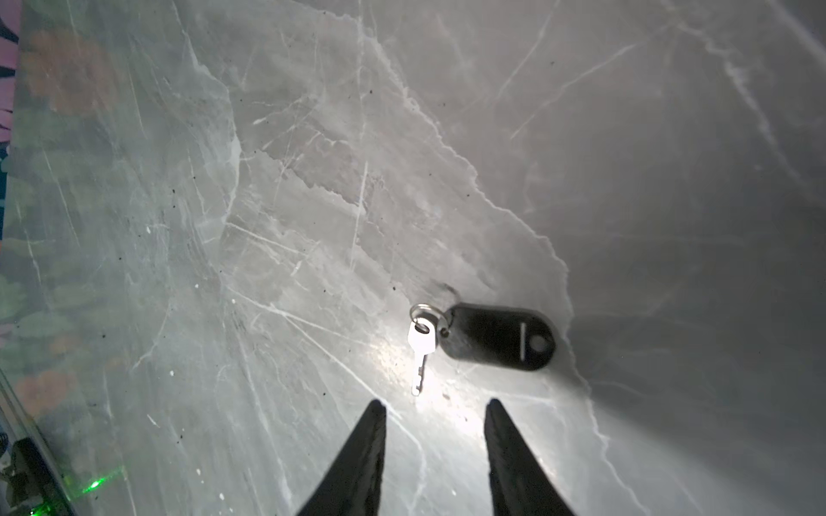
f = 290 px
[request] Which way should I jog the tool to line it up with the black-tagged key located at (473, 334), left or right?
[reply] right
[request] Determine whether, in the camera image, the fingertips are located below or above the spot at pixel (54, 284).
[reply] below
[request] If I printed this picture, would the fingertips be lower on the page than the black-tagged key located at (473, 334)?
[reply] yes
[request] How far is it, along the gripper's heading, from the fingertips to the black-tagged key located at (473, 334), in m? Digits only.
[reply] 0.03
